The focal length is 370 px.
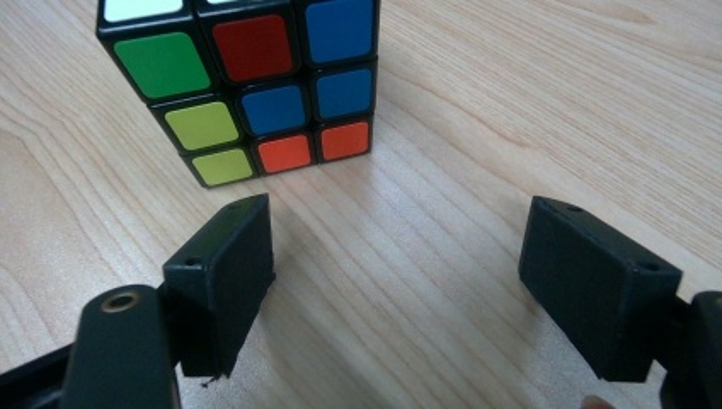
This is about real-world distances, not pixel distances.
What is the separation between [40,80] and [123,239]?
0.276 ft

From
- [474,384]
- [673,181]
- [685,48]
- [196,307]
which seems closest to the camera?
[196,307]

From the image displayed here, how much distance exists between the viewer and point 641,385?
0.087 metres

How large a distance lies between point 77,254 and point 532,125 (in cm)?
15.0

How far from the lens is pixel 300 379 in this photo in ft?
0.296

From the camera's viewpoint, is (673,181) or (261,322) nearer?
(261,322)

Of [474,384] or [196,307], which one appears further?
[474,384]

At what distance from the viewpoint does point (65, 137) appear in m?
0.127

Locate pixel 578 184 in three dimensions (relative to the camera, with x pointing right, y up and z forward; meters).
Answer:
(0.069, 0.006, 0.117)

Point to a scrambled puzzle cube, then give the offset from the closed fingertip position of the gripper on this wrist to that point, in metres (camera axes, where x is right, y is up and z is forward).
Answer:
[256, 84], offset (-0.033, 0.035, -0.025)

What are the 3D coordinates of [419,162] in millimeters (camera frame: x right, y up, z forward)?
(19, 13, 121)

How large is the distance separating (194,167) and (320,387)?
0.221 feet

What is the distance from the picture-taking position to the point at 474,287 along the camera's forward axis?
3.98 inches

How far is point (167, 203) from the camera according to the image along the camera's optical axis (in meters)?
0.114

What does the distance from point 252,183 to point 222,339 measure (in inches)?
2.44

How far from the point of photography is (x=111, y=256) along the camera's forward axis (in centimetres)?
10.6

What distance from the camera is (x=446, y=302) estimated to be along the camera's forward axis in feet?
0.325

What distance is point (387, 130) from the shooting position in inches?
5.03
